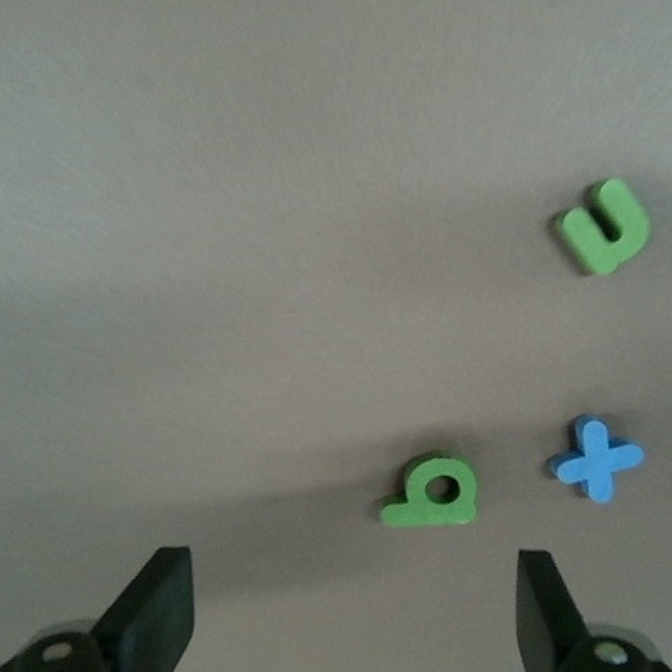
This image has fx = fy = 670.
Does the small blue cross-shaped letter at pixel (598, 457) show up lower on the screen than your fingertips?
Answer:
No.
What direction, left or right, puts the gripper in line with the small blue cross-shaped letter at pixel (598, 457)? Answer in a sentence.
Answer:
To center on the small blue cross-shaped letter at pixel (598, 457), the arm must translate right.
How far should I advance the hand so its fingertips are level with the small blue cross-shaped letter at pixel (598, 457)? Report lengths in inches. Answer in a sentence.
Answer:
In the pointing direction, the distance still to close between the jaws and the small blue cross-shaped letter at pixel (598, 457) is 2.4 in.
